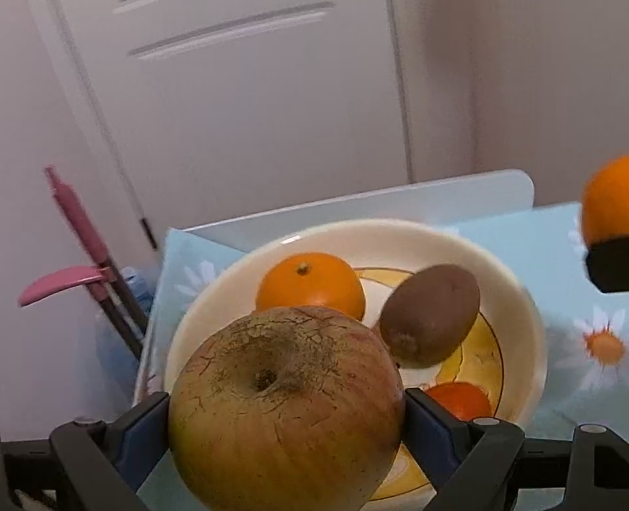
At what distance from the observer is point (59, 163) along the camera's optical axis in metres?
1.04

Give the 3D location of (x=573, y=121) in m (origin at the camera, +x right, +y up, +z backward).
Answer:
(0.451, 0.239, -0.744)

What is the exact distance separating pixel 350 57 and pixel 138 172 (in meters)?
0.64

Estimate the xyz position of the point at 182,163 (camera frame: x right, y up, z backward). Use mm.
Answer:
(-354, 252, -1271)

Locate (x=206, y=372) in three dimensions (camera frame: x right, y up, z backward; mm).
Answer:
(-29, -31, -127)

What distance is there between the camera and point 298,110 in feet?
3.98

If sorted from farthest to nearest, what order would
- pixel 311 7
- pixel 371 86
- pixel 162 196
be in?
pixel 162 196
pixel 371 86
pixel 311 7

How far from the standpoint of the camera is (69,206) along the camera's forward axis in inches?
16.84

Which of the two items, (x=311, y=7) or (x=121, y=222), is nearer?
(x=311, y=7)

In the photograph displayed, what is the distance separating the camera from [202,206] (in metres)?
1.37

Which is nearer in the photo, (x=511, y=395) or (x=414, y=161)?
(x=511, y=395)

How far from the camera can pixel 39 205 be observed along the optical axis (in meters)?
0.94

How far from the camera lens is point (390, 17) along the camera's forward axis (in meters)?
1.08

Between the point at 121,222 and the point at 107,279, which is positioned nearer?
the point at 107,279

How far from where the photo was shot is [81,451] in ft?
0.27

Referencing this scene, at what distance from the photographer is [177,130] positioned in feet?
3.98

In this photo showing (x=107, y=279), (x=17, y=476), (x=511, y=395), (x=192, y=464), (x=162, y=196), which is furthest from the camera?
(x=162, y=196)

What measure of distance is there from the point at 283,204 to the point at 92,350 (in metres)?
0.66

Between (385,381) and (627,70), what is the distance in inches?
25.98

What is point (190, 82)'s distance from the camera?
44.78 inches

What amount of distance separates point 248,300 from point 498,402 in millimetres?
168

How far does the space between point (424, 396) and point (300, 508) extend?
0.04 metres

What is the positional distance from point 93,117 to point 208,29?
0.38m
